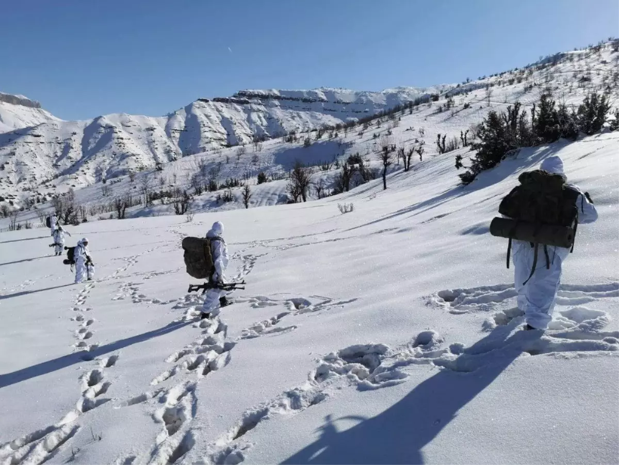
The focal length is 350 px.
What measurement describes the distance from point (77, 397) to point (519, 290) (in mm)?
5135

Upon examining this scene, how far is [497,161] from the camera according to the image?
1808cm

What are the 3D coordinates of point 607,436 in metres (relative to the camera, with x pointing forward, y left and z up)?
(2.12, -1.80, -1.23)

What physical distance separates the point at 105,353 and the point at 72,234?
21.6 metres

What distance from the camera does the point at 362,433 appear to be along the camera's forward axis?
265 cm

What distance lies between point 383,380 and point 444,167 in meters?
31.5

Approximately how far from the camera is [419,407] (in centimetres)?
280

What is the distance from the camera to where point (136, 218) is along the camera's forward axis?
29891mm

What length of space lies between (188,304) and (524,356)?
637 centimetres

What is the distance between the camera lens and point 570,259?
4.99 metres

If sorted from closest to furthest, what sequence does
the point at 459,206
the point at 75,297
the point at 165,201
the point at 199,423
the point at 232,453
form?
1. the point at 232,453
2. the point at 199,423
3. the point at 75,297
4. the point at 459,206
5. the point at 165,201

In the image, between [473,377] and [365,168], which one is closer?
[473,377]

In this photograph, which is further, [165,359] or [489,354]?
[165,359]

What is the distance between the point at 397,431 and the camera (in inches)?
102

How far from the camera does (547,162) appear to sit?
11.9ft

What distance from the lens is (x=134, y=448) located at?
3021mm

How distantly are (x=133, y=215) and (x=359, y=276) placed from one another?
2107 inches

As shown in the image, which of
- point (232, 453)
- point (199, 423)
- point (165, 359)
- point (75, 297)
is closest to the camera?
point (232, 453)

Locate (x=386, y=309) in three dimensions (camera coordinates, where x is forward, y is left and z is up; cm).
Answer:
(496, -108, -108)

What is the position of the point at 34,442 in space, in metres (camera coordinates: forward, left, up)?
(3.38, 2.64, -2.01)

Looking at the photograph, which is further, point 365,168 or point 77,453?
point 365,168

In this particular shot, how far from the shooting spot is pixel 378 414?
282cm

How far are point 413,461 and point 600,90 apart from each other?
85.8m
